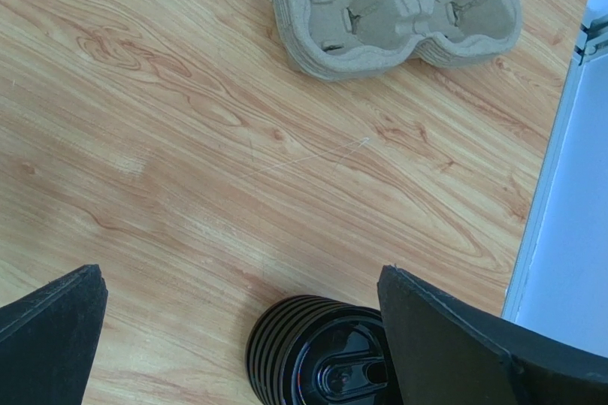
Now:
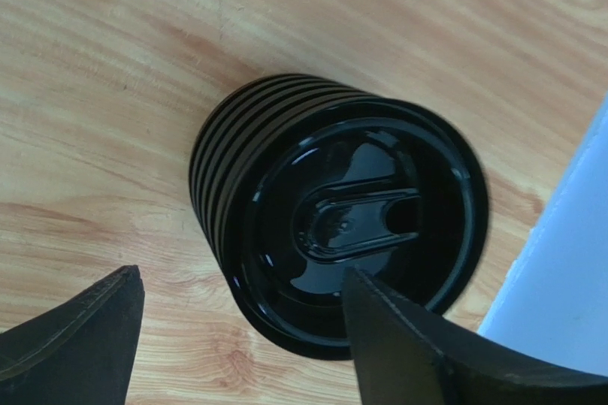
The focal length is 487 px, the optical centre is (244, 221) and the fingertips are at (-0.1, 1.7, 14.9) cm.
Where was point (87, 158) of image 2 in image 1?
[183, 344]
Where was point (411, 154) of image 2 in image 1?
[377, 337]
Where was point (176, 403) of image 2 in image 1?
out of view
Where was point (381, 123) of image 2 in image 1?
[358, 318]
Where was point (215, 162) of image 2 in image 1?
[269, 342]
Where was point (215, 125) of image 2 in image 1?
[264, 325]
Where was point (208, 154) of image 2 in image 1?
[262, 339]
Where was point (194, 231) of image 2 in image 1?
[244, 396]
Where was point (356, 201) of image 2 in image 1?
[350, 364]
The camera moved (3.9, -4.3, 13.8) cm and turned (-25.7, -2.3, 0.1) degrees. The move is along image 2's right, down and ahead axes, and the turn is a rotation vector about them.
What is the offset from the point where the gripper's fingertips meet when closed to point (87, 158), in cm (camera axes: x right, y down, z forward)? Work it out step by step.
Match in image 1: (183, 344)
Lens distortion: small
Without the rotation = (183, 344) rotated by (25.7, 2.3, -0.1) degrees = (204, 122)
Parallax in x = 204 - 87 = 117 px
Pixels from centre = 204 - 244 = -40 px
Depth = (focal length * move right - pixels from centre * move ahead) / parallax = (487 * 3.9 - (-40) * 13.8) / 117 = (1899.3 - (-552)) / 117 = 2451.3 / 117 = 21.0 cm
Right of the camera = (x - centre x) * depth / focal length = (87 - 244) * 21.0 / 487 = -6.8 cm
Down from the camera = (y - centre y) * depth / focal length = (158 - 221) * 21.0 / 487 = -2.7 cm
From the fingertips = (right, down, depth) - fingertips = (-6.8, -2.7, 21.0) - (-0.1, 1.7, 14.9) = (-6.7, -4.4, 6.1) cm
Would the fingertips close on that exact spot? no
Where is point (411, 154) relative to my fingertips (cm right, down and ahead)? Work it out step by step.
Match in image 1: (377, 337)
Lens distortion: small
Without the rotation = (377, 337) rotated by (25.7, 2.3, -0.1) degrees = (398, 115)
Parallax in y = 115 - 154 = -39 px
Pixels from centre = 115 - 221 = -106 px
Depth = (focal length * move down - pixels from centre * move ahead) / parallax = (487 * (-4.3) - (-106) * 13.8) / (-39) = (-2094.1 - (-1462.8)) / (-39) = -631.3 / (-39) = 16.2 cm
Right of the camera = (x - centre x) * depth / focal length = (411 - 244) * 16.2 / 487 = 5.6 cm
Down from the camera = (y - centre y) * depth / focal length = (154 - 221) * 16.2 / 487 = -2.2 cm
From the fingertips = (right, down, depth) - fingertips = (5.6, -2.2, 16.2) - (-0.1, 1.7, 14.9) = (5.7, -3.9, 1.3) cm
Would the fingertips close on that exact spot? no
